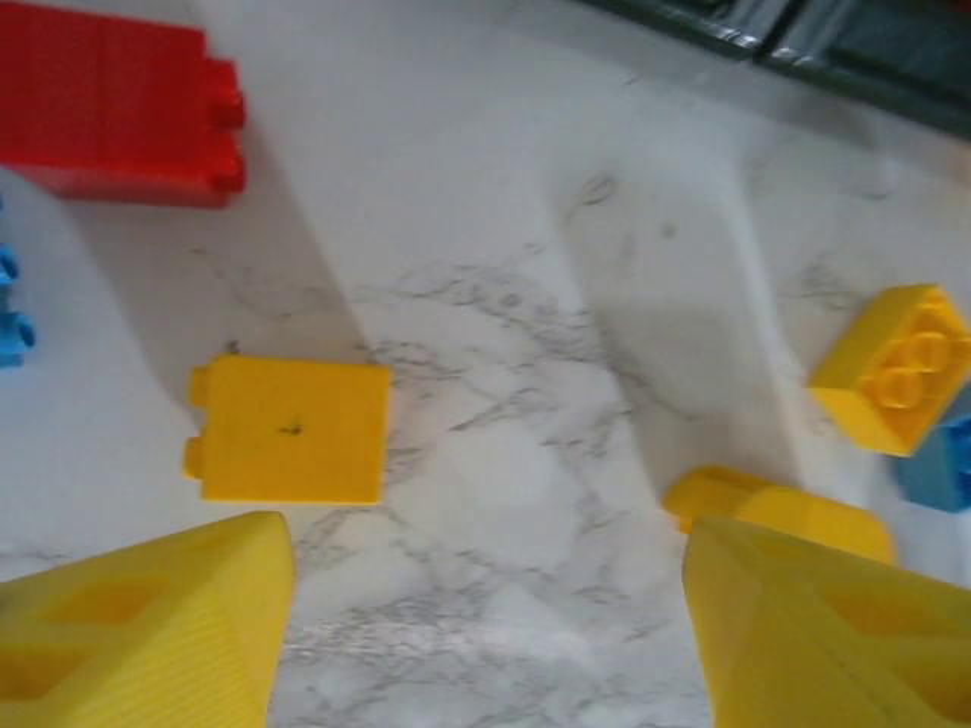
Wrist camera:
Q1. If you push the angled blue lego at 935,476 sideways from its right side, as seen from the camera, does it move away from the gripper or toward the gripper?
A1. Toward the gripper.

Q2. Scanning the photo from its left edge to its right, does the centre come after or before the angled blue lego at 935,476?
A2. Before.

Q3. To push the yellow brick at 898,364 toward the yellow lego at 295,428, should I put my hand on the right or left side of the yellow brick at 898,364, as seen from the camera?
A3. Right.

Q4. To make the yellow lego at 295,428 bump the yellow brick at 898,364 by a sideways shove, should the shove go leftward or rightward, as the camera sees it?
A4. Rightward.

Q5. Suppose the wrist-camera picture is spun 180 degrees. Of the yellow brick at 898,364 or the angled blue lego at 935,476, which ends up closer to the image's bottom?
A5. The yellow brick.

